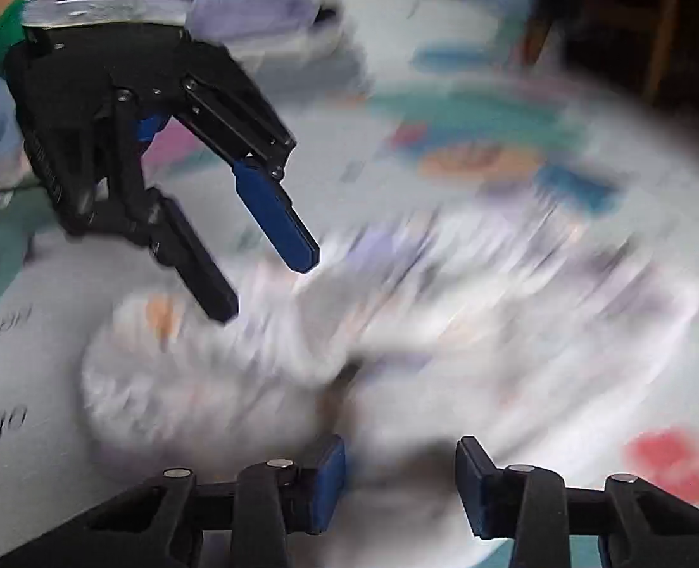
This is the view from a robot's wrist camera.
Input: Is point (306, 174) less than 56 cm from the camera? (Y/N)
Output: Y
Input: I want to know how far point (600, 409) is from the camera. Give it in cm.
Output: 17.4
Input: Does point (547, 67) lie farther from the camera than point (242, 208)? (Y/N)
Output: Y
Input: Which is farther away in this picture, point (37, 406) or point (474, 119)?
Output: point (474, 119)
